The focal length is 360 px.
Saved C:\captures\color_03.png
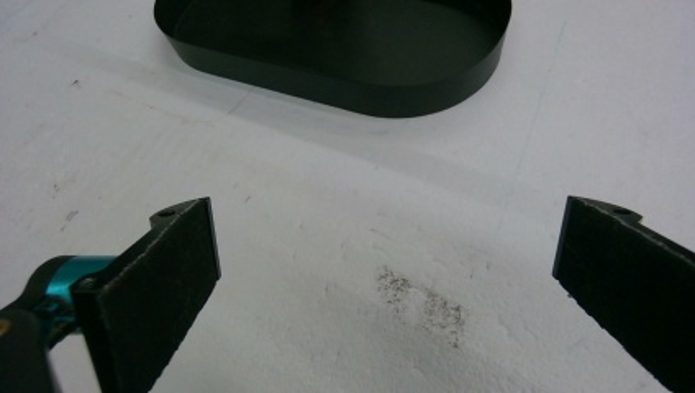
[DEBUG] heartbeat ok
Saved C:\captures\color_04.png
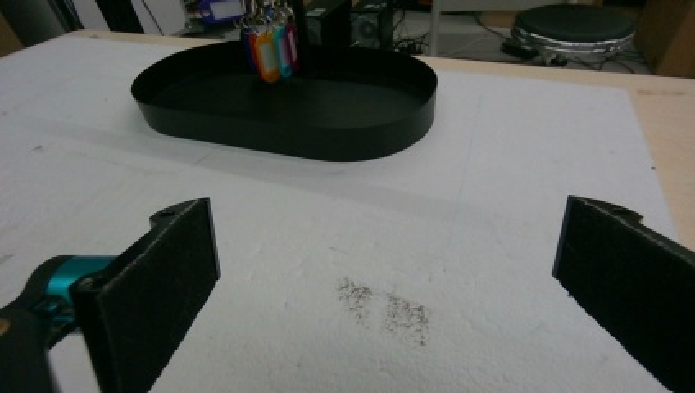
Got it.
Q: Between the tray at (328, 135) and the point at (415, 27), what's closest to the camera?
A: The tray at (328, 135) is the nearer one.
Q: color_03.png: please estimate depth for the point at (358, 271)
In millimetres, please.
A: About 199 mm from the camera.
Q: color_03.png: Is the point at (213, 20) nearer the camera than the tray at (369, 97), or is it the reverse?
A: Pretty sure it's the tray at (369, 97).
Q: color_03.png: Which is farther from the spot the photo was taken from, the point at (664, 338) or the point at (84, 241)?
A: Farther: the point at (84, 241)
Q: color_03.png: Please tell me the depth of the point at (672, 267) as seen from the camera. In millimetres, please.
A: The camera is 64 mm from the point at (672, 267).
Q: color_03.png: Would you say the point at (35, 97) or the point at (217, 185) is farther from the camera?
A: Looks like the point at (35, 97).
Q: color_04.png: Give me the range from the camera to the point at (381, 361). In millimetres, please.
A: That's 163 mm.
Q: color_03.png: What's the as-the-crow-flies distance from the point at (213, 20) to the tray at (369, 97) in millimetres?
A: Roughly 194 mm.
